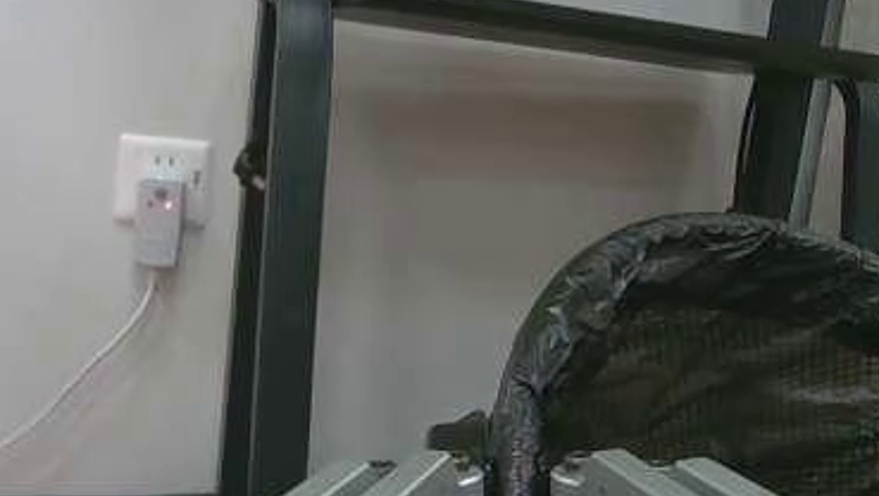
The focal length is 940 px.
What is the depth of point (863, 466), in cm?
28.9
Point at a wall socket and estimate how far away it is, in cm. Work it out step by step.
Position in the image: (146, 158)
Edges: (114, 176), (207, 182)
Apparent size = √((207 − 114)² + (182 − 176)²) = 93 px
Actual size ≈ 8.6 cm
Distance from the camera = focal length × actual size ÷ apparent size = 940 × 8.6 ÷ 93 = 86.9 cm
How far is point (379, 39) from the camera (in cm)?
93.6
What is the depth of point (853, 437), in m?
0.289
